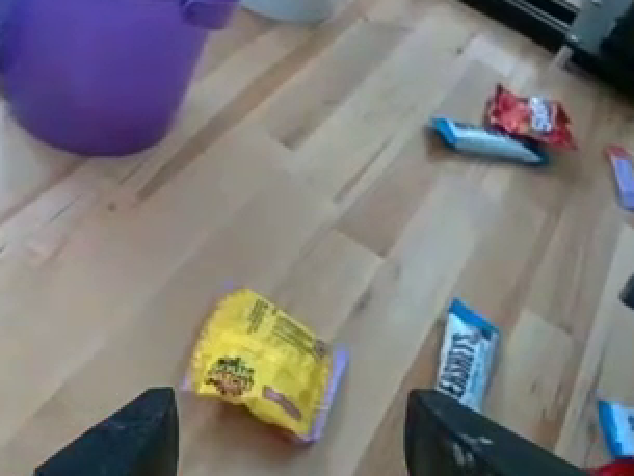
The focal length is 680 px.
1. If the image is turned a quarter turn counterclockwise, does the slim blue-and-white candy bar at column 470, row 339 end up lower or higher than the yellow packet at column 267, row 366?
higher
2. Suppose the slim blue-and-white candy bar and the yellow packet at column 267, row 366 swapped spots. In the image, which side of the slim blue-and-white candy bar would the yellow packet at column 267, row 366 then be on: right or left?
right
